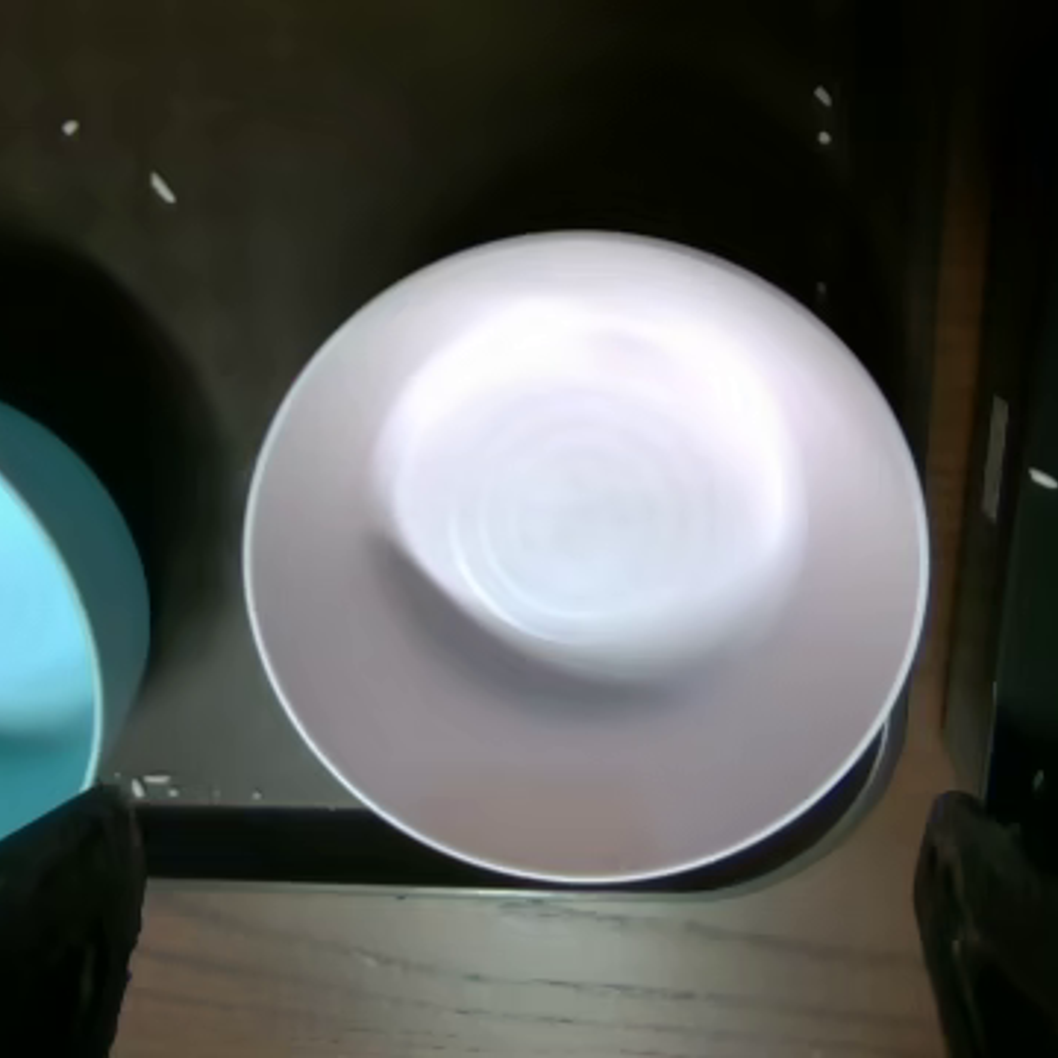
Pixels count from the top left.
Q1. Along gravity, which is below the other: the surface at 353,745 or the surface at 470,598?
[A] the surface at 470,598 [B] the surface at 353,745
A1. A

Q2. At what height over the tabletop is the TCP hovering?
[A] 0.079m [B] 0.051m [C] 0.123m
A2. C

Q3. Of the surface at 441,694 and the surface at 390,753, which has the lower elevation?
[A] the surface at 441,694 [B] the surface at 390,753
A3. A

